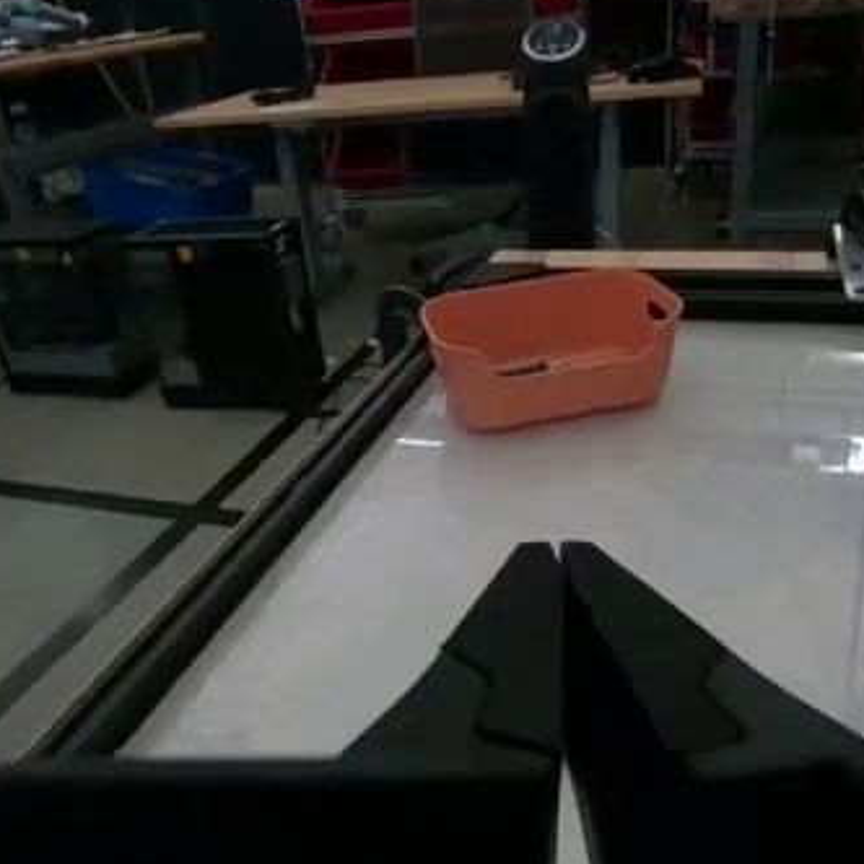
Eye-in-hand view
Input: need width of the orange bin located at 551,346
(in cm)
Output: 14.4
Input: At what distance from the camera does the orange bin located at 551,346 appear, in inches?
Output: 22.9
